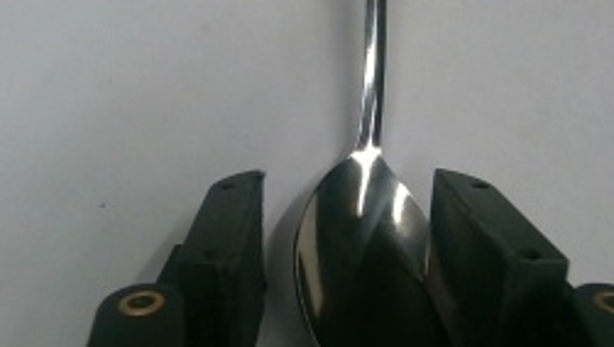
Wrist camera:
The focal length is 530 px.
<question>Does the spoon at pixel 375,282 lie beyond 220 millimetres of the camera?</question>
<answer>No</answer>
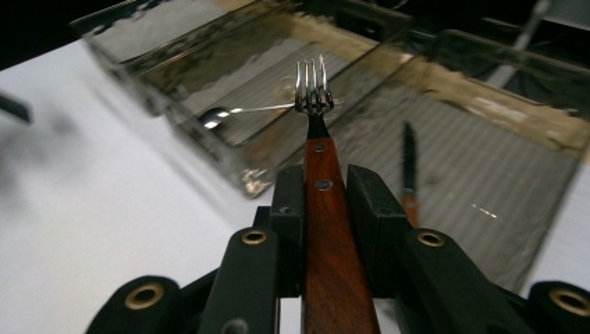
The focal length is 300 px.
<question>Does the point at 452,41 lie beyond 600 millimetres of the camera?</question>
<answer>No</answer>
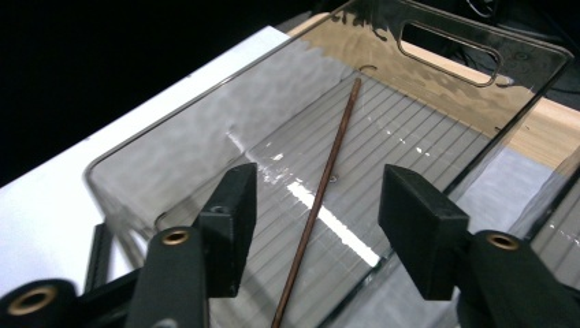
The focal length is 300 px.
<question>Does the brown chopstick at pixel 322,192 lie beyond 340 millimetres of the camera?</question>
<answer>No</answer>
